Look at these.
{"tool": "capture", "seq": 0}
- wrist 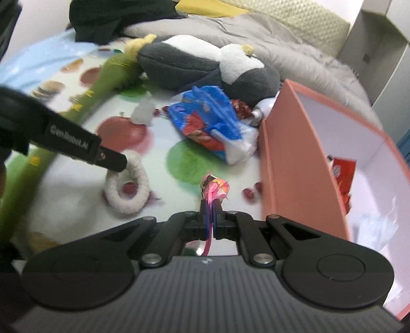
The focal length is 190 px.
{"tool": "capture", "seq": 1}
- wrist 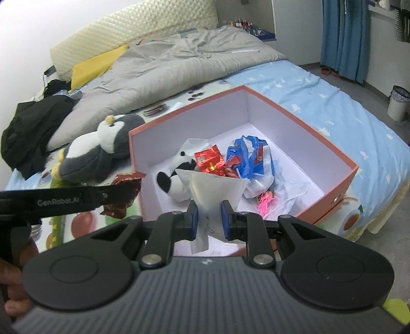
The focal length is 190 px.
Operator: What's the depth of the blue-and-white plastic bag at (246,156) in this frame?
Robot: approx. 0.344 m
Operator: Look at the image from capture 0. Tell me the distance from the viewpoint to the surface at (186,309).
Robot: approx. 0.036 m
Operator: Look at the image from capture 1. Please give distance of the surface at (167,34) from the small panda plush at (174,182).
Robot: approx. 1.828 m
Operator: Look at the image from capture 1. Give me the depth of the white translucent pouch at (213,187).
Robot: approx. 0.148 m
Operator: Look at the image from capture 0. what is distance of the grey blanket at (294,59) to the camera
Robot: approx. 0.541 m
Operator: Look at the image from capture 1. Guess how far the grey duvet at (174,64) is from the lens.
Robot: approx. 0.732 m
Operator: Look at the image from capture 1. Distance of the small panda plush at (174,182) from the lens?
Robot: approx. 0.359 m
